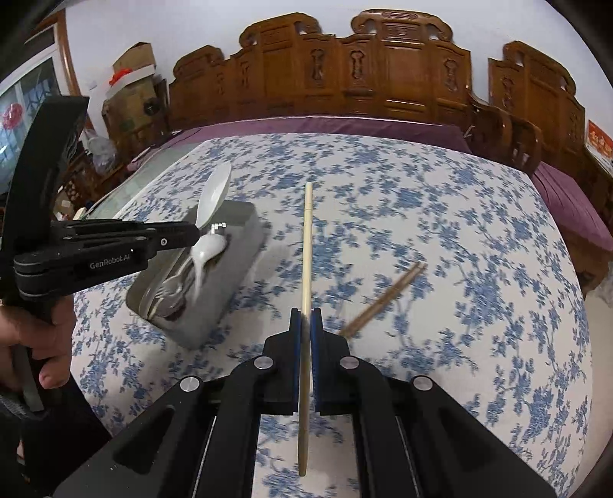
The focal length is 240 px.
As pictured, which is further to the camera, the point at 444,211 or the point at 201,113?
the point at 201,113

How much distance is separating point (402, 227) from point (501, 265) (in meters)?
0.17

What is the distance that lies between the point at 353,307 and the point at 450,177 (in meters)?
0.36

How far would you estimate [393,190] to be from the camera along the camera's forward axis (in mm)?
386

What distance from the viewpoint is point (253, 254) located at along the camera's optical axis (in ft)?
1.05

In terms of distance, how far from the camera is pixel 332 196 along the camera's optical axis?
1.291 ft

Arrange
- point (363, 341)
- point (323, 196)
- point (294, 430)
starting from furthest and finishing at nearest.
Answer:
point (323, 196)
point (363, 341)
point (294, 430)

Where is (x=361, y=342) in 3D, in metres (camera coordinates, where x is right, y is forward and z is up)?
(0.058, 0.226, -0.086)

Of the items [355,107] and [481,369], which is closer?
[481,369]

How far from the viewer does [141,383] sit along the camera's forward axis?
213 mm

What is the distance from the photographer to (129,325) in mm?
270

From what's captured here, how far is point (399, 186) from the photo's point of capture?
392 millimetres

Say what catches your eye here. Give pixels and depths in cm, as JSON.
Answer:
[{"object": "tray", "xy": [238, 269], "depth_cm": 28.9}, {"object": "white spoon", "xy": [215, 191], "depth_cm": 18.7}, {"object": "single pale chopstick", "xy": [307, 244], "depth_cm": 15.1}]

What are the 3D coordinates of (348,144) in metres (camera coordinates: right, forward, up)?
(0.107, 0.538, 0.287)

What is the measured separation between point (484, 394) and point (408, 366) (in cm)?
9.7

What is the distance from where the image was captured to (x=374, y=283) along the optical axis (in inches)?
10.67

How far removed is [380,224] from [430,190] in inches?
5.74

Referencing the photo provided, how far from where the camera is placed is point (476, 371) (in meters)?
0.18
